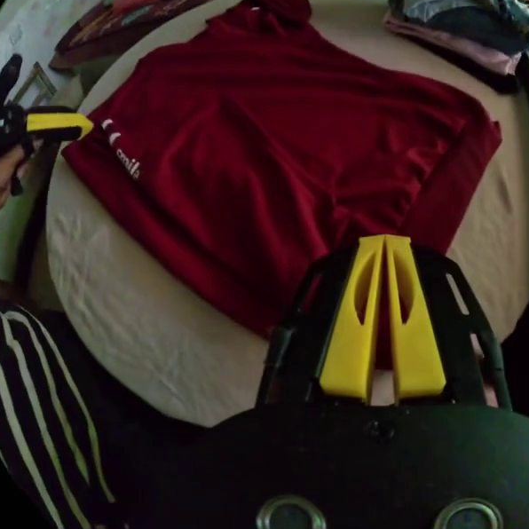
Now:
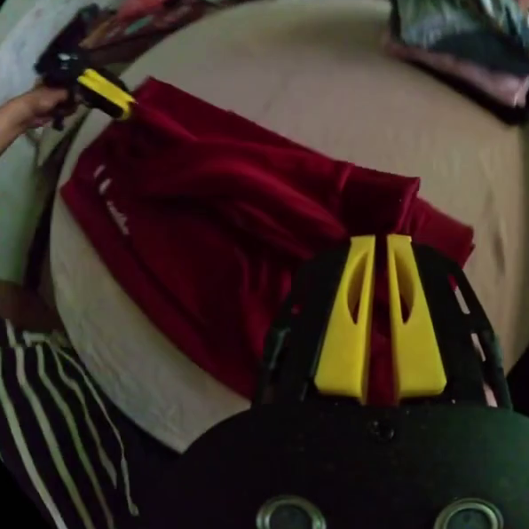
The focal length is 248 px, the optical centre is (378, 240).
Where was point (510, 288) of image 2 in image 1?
[516, 227]
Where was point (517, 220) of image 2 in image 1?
[515, 170]
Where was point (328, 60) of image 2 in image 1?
[334, 35]
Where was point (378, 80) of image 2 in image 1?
[381, 52]
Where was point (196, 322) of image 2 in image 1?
[207, 257]
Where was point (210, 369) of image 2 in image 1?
[219, 308]
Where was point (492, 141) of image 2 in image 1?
[487, 105]
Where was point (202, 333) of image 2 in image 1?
[213, 268]
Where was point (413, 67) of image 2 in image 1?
[411, 43]
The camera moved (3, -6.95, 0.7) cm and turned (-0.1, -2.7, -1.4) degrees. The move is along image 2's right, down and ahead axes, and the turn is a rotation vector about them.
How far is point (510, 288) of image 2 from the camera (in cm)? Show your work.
Same point in image 1: (516, 227)
Lens distortion: too large to triangulate
Depth ≈ 26.8 cm
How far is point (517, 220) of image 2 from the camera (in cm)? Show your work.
Same point in image 1: (515, 170)
Lens distortion: too large to triangulate
Depth ≈ 29.9 cm
